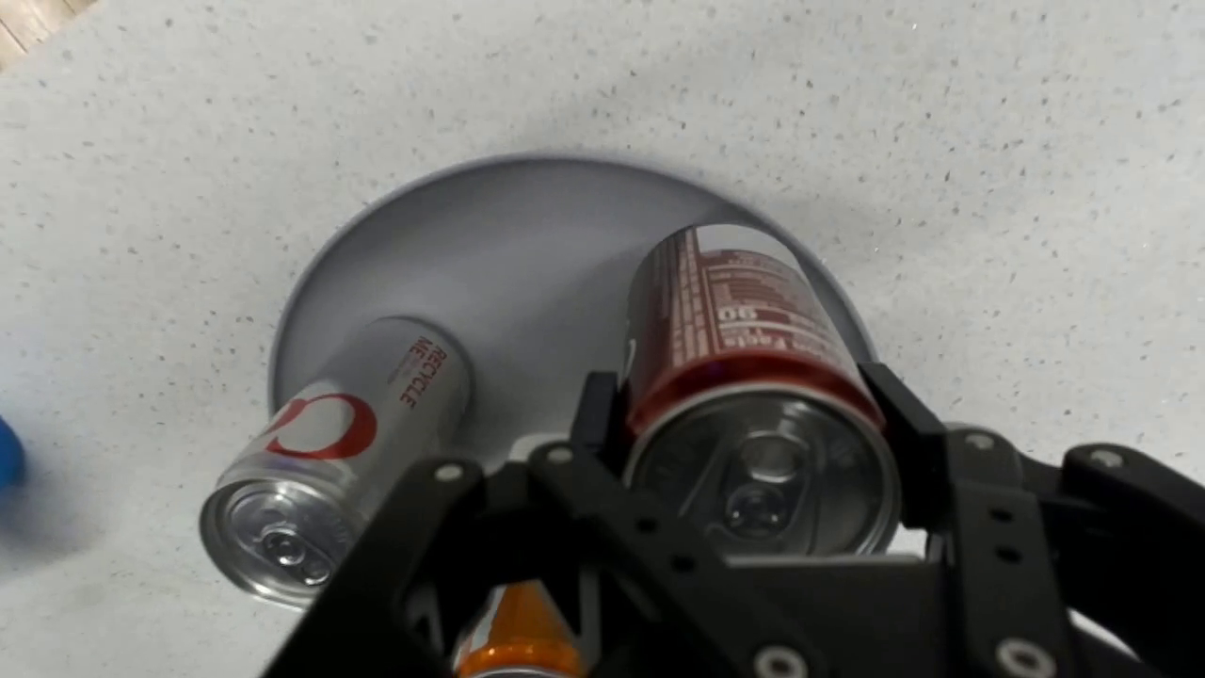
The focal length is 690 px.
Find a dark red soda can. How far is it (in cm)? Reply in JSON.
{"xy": [744, 301], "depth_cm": 16.0}
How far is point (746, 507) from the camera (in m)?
0.145
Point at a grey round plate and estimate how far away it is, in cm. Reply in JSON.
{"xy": [508, 226], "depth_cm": 26.4}
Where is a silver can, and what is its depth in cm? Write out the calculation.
Pixel: (377, 415)
Edges: (229, 578), (444, 333)
Apparent span = √((444 - 229)² + (578 - 333)²) = 326 px
Real span ≈ 11.3 cm
Depth = focal length · real span / apparent span = 690 · 11.3 / 326 = 23.9 cm
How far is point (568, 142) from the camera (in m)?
0.252
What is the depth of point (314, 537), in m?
0.206
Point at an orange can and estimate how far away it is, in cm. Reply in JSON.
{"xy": [522, 631], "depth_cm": 23.7}
